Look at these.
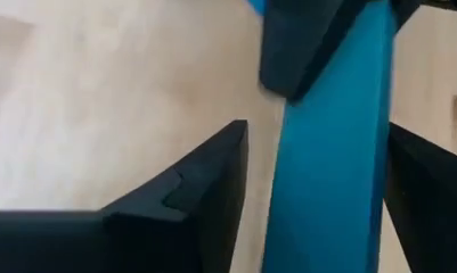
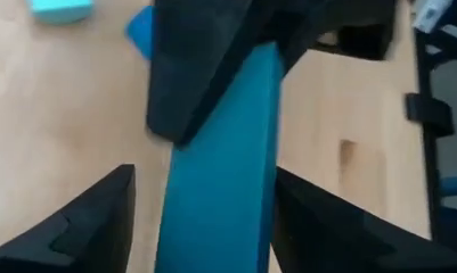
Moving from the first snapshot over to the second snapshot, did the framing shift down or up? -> Up
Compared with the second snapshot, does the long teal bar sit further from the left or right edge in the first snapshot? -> Left
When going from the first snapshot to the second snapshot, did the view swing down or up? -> Up
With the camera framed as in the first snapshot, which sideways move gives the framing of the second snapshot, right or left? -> Right
